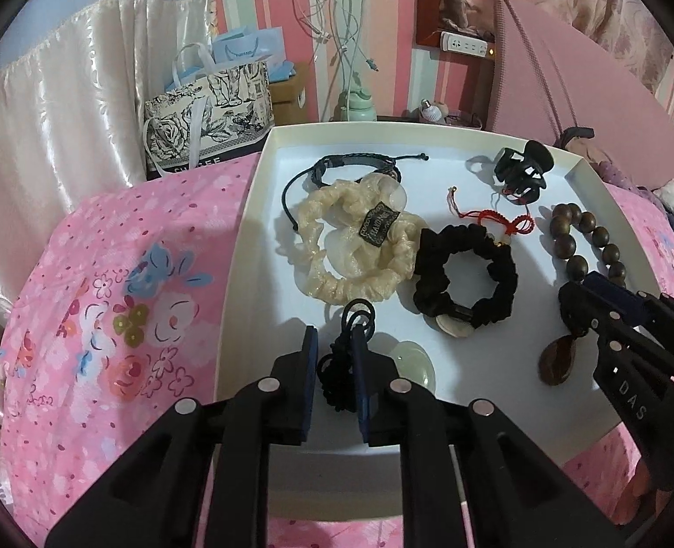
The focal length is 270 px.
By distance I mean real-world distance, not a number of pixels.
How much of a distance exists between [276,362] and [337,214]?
9.5 centimetres

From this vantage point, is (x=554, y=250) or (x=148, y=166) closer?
(x=554, y=250)

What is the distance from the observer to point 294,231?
0.560 feet

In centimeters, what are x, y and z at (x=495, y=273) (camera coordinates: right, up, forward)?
(9.1, 0.0, 13.7)

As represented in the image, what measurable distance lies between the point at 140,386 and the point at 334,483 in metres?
0.115

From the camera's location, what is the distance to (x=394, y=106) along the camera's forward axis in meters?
0.738

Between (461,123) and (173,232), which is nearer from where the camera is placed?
(173,232)

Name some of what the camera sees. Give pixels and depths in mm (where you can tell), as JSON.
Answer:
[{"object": "black knotted cord", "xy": [338, 374]}, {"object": "pink bed", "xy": [114, 303], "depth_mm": 122}, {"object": "cream scrunchie", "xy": [356, 251], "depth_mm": 145}, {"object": "white tray", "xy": [245, 234], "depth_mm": 135}]

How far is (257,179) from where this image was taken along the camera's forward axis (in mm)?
154

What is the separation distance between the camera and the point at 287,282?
0.152 metres

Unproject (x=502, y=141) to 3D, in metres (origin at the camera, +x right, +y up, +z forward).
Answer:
(0.149, 0.117, 0.188)

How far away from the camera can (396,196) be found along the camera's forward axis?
0.156 meters

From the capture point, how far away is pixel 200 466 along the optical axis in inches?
2.01

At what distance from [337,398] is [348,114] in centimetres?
76.9

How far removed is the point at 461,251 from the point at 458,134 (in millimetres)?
118

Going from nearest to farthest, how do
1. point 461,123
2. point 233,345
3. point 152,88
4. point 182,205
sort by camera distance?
point 233,345 → point 182,205 → point 152,88 → point 461,123

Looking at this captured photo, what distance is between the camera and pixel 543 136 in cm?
61.1

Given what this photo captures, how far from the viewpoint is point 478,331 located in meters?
0.132
